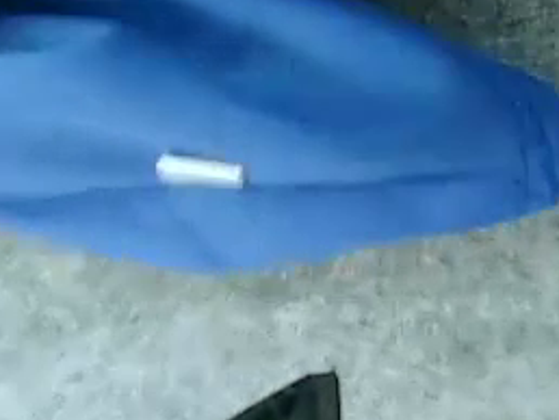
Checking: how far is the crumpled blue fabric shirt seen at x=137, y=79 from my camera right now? 15.1 cm.
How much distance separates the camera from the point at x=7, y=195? 17.7 cm.
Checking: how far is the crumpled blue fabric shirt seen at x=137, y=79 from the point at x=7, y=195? 4.0 cm.
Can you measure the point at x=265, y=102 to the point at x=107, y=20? 2.7 cm.
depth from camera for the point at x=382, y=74 16.1 cm.
